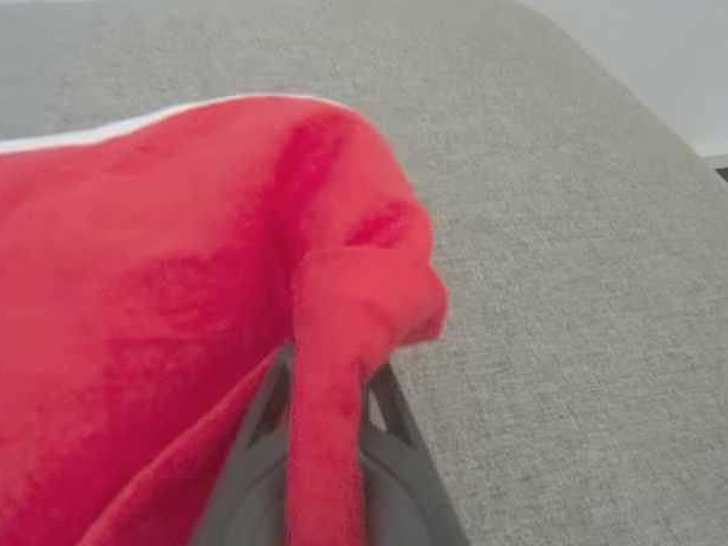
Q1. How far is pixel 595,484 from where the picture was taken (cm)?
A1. It's roughly 14.6 centimeters from the lens.

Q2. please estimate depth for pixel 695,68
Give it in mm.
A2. About 651 millimeters.

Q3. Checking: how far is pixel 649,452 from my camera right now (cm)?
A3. Around 15.5 centimeters.

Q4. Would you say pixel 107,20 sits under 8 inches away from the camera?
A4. Nope.

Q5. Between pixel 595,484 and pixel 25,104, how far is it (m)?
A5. Looks like 0.254 meters.

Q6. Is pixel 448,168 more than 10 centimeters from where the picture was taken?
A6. Yep.

